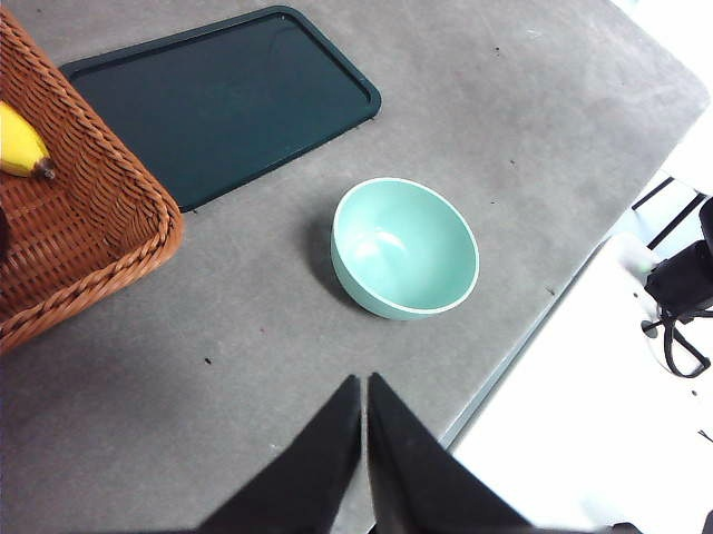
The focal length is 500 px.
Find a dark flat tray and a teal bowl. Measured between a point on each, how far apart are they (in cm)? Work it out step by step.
Dark flat tray: at (223, 101), depth ≈ 45.8 cm
Teal bowl: at (403, 246), depth ≈ 44.9 cm
Offset in the image plane ≈ 20.9 cm
Depth offset = 45.8 - 44.9 = 0.9 cm
Distance = sqrt(offset in the image plane^2 + depth offset^2) = sqrt(20.9^2 + 0.9^2) = 20.9 cm
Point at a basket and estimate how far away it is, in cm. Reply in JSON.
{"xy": [84, 223], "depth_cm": 35.4}
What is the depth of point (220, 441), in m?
0.326
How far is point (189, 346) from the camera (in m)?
0.348
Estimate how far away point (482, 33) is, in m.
0.677
